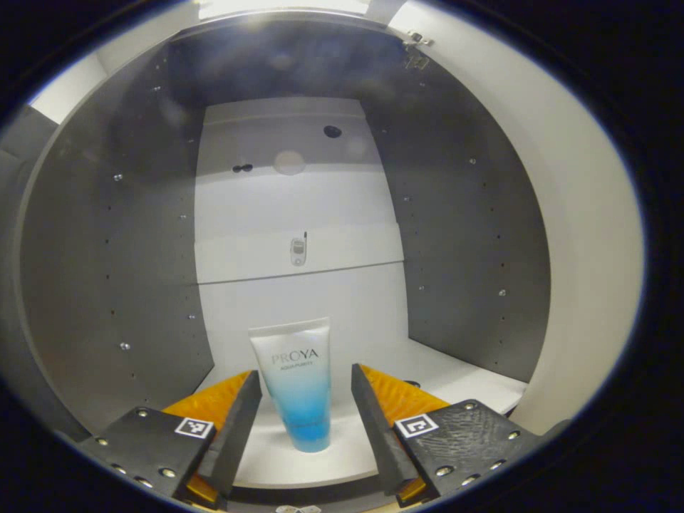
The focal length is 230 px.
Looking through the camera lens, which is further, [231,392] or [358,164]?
[358,164]

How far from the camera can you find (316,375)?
128mm

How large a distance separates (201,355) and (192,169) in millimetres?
373

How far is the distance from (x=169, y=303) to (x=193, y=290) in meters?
0.092

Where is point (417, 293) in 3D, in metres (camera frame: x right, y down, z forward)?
(0.134, 0.071, 0.380)

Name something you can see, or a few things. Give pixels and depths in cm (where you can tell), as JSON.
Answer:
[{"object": "white-and-blue cosmetic tube", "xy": [298, 381], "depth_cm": 12.2}, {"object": "white cabinet floor", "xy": [462, 377], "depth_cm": 21.8}, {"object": "opened cabinet door", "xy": [590, 235]}, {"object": "small fitting", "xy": [298, 250], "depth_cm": 39.2}]

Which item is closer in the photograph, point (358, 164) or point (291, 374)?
point (291, 374)

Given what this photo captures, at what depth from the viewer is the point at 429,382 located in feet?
0.758

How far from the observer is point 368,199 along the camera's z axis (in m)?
0.438

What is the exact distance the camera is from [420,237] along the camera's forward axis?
0.354m

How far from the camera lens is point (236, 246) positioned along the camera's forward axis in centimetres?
36.1

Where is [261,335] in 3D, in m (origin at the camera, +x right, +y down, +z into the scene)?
(-0.047, 0.055, 0.124)

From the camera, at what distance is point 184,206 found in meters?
0.290

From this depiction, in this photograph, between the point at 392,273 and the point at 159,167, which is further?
the point at 392,273

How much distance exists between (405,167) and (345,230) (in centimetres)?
17.0

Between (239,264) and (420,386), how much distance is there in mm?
347

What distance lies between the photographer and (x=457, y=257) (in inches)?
10.71

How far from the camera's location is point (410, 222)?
379mm
